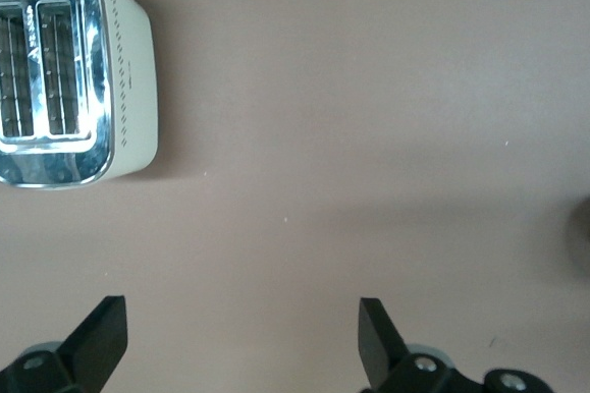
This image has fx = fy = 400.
the toaster fingertip range = 0.403 metres
